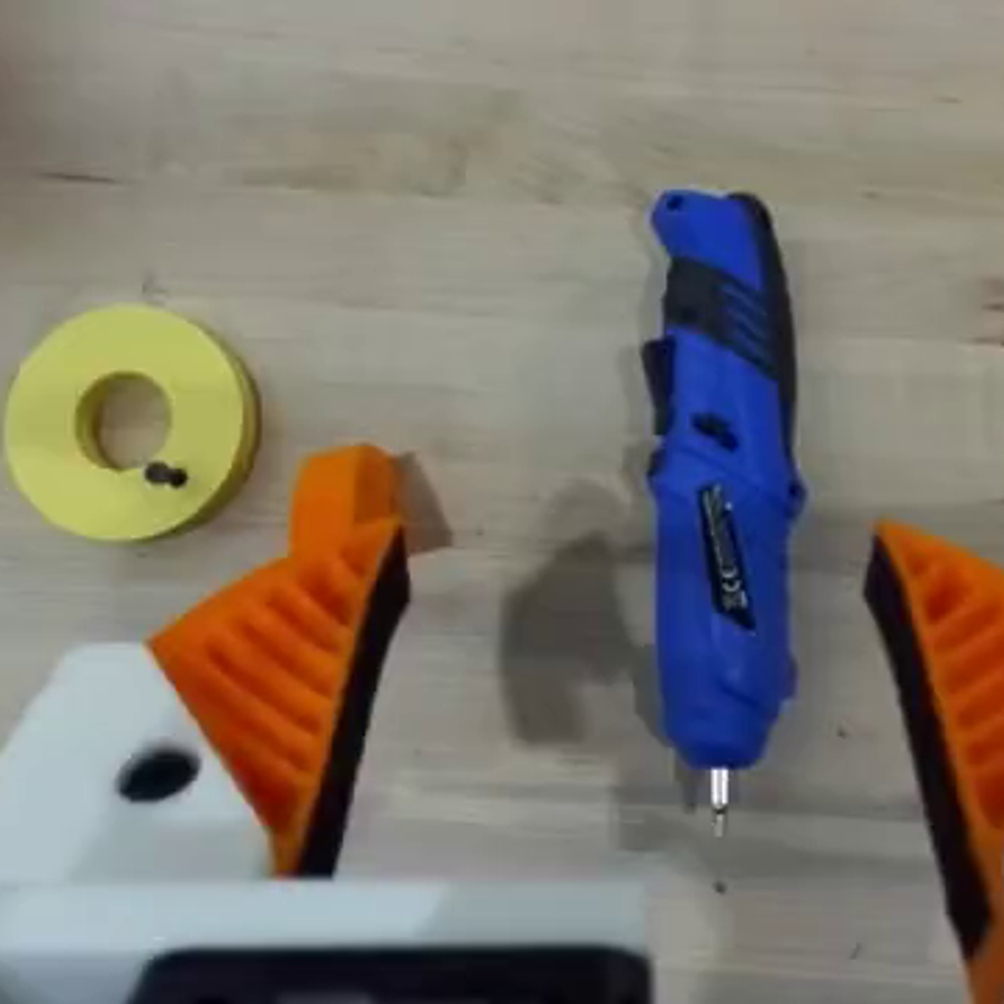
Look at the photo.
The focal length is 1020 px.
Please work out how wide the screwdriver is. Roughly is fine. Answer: 5 cm
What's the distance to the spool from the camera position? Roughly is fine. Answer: 39 cm
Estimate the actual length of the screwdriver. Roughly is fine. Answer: 20 cm
